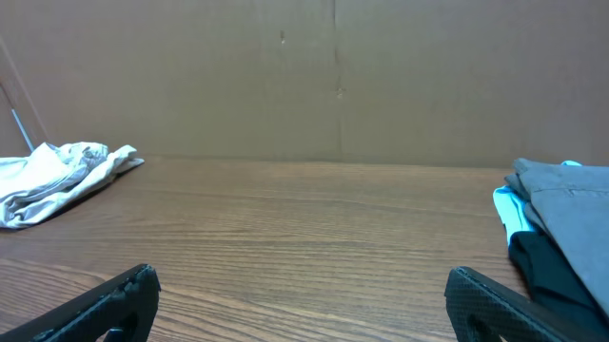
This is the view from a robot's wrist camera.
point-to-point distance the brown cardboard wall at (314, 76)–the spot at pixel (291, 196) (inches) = 9.4
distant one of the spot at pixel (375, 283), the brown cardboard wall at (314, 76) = brown cardboard wall at (314, 76)
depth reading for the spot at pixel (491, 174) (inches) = 21.6
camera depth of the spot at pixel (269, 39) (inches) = 23.1
